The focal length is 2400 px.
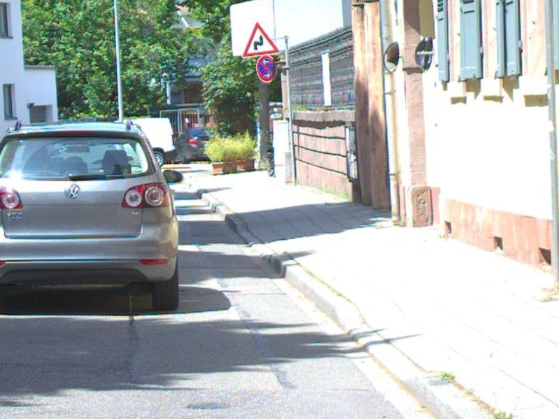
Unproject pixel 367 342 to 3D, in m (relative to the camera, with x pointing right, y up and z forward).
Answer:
(0.65, -0.97, 17.67)

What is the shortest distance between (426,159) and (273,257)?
285cm

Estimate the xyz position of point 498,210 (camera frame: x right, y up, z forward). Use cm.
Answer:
(223, -1, 2448)

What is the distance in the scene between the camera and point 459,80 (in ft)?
100

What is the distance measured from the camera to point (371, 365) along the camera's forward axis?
16.0 meters

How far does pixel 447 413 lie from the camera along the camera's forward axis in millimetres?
12954

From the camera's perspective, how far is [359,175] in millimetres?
42286

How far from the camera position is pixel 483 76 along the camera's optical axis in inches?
970

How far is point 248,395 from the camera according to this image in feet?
46.3

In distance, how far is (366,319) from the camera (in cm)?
1858

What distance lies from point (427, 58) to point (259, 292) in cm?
805

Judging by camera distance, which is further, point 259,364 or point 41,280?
point 41,280

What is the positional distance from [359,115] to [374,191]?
2.22 metres

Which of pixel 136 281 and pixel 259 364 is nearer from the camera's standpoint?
pixel 259 364

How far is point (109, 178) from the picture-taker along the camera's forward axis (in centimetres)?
1902

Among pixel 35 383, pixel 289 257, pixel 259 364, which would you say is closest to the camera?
pixel 35 383

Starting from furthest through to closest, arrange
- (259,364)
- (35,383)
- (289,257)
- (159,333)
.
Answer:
(289,257) → (159,333) → (259,364) → (35,383)

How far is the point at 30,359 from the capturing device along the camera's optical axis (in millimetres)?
16243

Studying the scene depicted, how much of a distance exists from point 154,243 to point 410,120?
41.8 ft

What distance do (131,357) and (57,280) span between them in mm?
2456

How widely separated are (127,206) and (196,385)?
4380mm

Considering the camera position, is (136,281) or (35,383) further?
(136,281)

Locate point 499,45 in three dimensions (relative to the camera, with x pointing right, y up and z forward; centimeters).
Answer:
(219, 163, 2399)
